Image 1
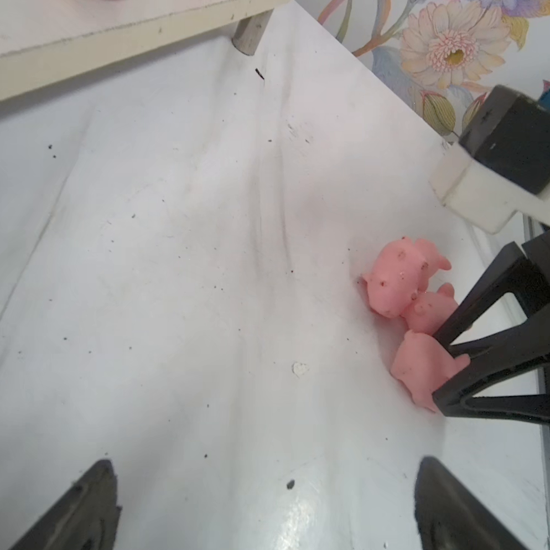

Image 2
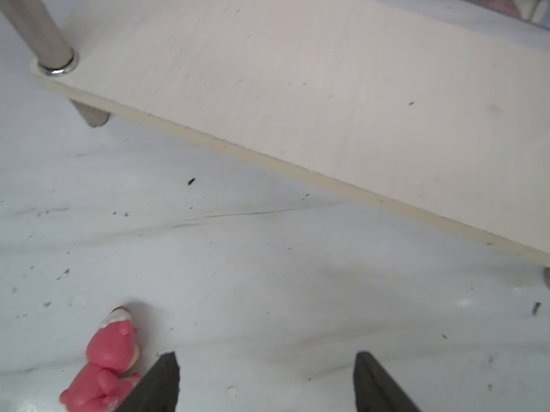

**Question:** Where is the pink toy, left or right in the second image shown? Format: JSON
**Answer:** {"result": "left"}

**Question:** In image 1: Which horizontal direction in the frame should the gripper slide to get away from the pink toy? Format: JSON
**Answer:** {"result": "left"}

